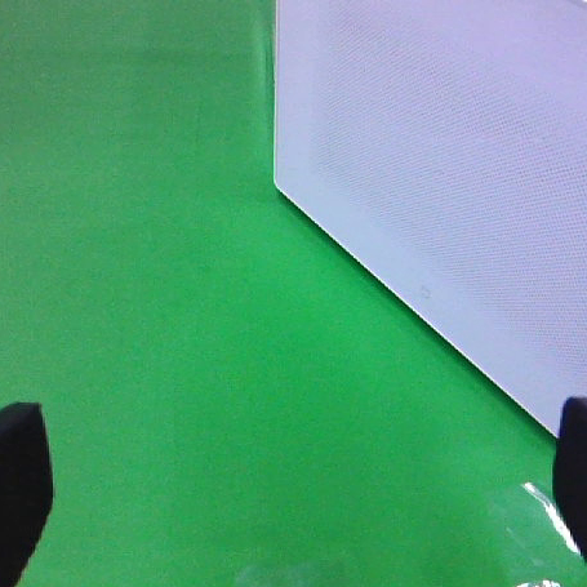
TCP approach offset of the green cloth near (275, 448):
21 centimeters.
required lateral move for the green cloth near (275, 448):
Left.
